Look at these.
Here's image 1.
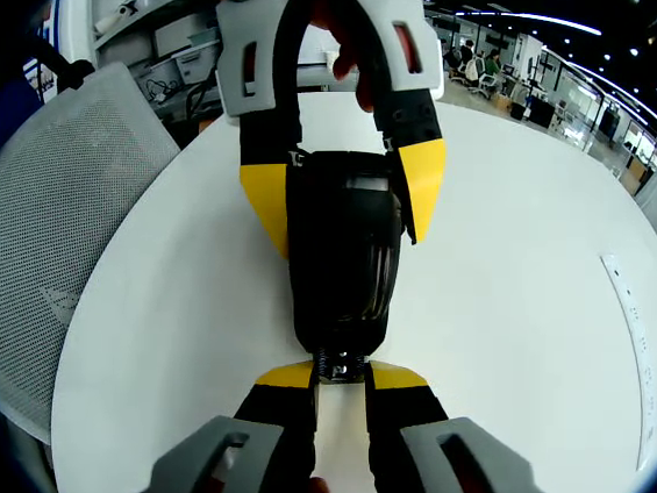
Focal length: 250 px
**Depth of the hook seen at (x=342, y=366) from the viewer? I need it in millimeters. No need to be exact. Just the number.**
105

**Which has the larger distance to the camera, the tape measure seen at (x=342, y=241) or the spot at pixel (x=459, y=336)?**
spot at pixel (x=459, y=336)

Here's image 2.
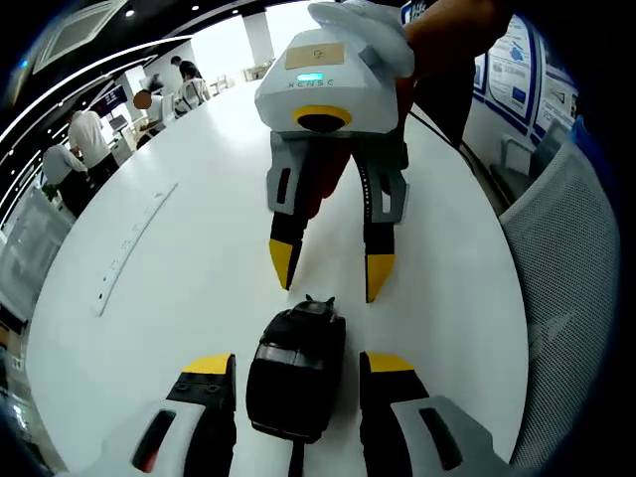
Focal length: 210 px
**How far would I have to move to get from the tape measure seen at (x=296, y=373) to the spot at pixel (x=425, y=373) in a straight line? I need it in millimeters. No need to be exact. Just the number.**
129

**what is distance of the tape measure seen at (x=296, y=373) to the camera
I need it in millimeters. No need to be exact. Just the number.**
77

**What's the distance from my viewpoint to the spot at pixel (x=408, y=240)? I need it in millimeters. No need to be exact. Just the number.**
211

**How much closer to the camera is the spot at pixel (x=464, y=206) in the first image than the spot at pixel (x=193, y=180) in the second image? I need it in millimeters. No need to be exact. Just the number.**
141

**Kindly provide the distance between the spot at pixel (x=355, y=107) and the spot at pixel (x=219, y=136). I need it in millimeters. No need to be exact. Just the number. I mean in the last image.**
538

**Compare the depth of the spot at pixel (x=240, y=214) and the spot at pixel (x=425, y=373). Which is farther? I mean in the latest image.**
spot at pixel (x=240, y=214)

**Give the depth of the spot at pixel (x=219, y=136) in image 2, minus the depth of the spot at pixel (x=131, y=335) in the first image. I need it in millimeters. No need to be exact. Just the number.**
348

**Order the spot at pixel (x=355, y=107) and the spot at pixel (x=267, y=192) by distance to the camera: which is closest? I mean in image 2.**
spot at pixel (x=355, y=107)

